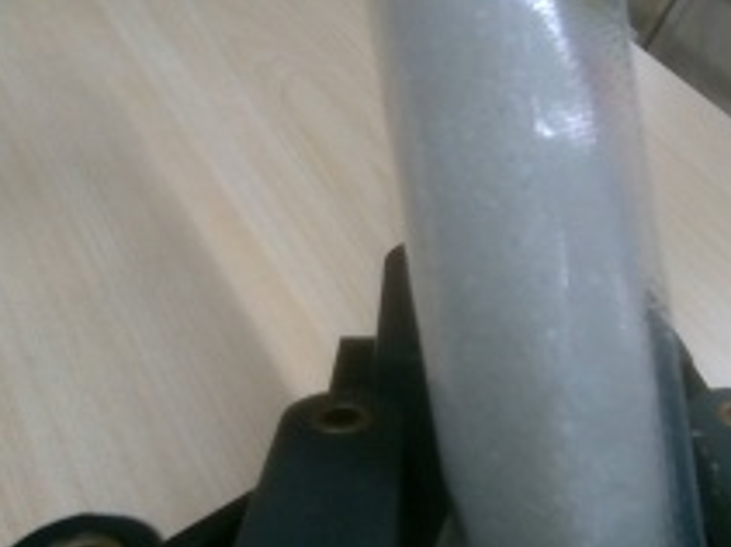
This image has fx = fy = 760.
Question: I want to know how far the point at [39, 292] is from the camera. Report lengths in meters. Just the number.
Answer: 0.206

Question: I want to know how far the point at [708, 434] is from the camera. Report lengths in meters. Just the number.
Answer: 0.070

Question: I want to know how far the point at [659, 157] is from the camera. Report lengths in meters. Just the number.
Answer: 0.430

